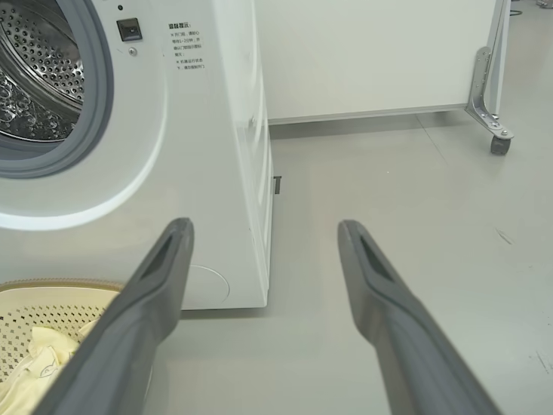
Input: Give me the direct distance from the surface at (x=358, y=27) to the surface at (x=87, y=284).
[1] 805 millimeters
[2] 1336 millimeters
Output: [1]
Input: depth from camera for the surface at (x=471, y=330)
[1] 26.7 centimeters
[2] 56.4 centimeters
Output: [2]
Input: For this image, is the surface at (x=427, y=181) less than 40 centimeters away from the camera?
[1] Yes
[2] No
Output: [2]
